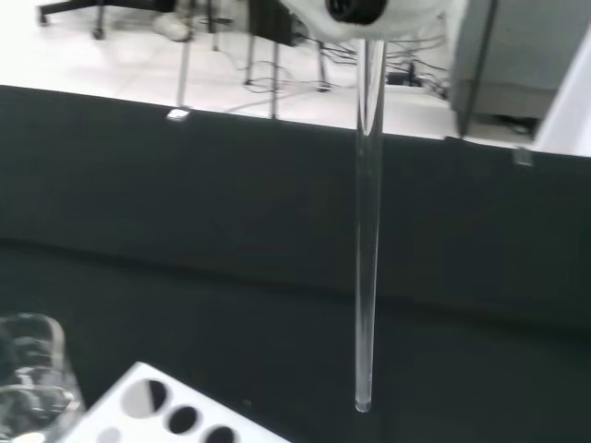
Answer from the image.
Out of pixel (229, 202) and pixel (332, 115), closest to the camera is pixel (229, 202).
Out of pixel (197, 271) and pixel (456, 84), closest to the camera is pixel (197, 271).
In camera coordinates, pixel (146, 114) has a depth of 84 centimetres.
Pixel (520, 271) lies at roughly 61 centimetres from the camera.
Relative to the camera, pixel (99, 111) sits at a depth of 84 centimetres.
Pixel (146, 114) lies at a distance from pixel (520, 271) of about 56 centimetres.
